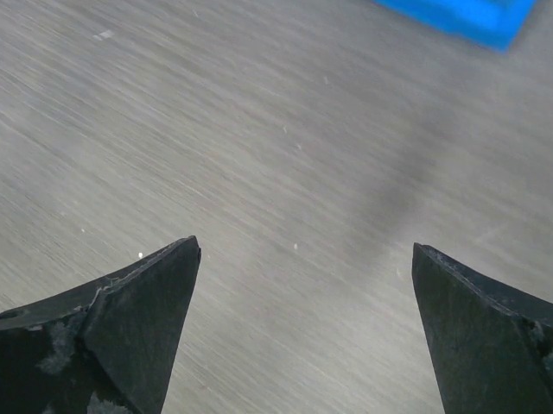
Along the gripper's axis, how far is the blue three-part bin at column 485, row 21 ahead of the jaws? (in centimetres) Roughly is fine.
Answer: about 17 cm
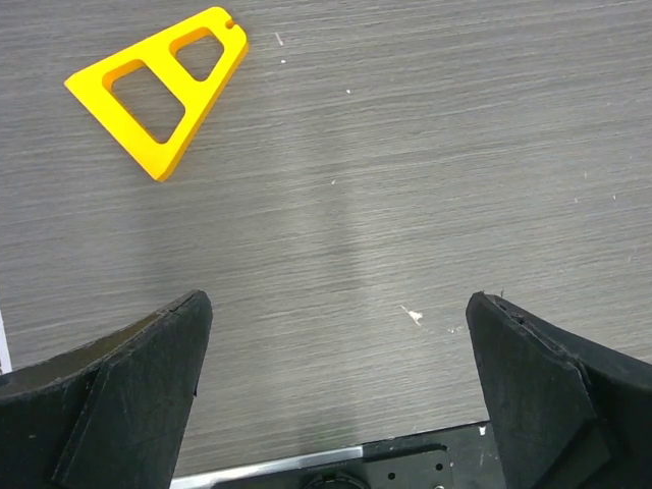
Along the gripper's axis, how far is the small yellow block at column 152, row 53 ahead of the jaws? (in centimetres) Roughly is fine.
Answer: about 24 cm
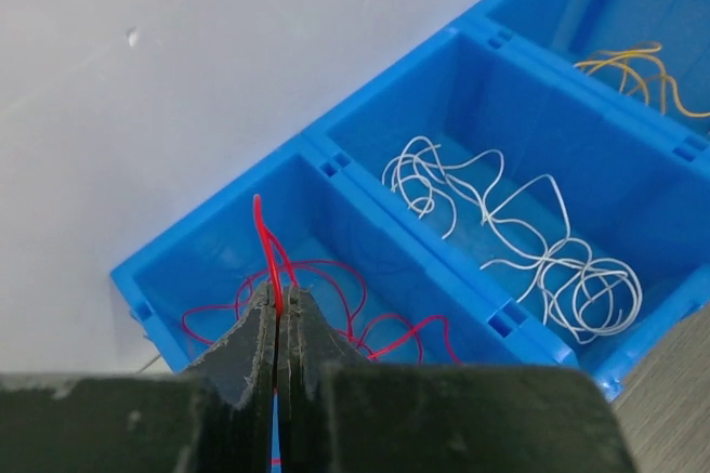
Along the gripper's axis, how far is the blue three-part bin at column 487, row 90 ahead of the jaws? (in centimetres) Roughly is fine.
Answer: about 23 cm
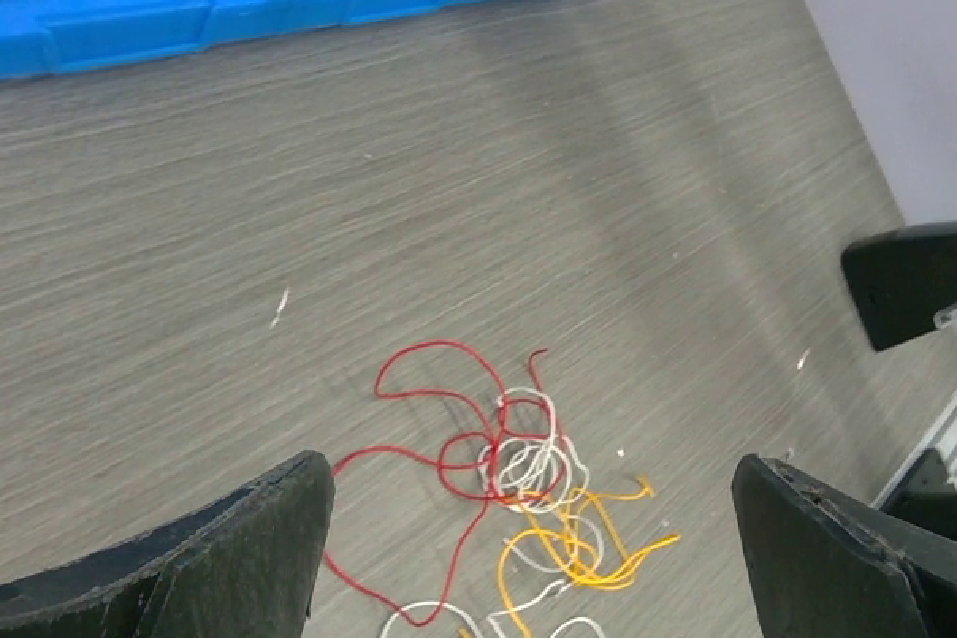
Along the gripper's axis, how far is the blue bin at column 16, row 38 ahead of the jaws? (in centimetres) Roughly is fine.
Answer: about 21 cm
